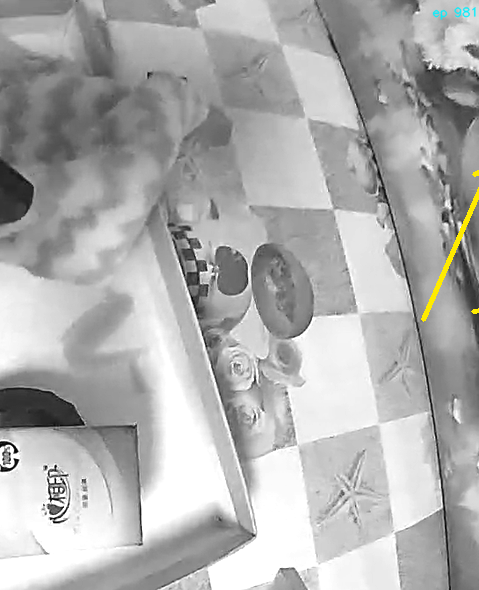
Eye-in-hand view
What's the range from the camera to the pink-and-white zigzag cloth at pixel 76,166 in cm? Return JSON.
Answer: {"result_cm": 16.2}
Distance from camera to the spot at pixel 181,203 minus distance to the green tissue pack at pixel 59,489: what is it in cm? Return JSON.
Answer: {"result_cm": 10.7}
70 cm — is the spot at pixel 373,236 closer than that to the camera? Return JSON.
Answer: {"result": true}
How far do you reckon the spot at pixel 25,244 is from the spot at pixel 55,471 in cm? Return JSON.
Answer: {"result_cm": 8.0}
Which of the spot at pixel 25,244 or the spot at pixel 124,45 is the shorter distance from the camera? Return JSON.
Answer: {"result": "spot at pixel 25,244"}
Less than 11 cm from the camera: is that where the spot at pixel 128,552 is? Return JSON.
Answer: {"result": false}
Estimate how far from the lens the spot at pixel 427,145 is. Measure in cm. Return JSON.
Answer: {"result_cm": 34.0}
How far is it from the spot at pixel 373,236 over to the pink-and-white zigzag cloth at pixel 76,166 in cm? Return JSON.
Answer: {"result_cm": 22.8}
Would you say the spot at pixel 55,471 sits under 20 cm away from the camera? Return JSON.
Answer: {"result": true}
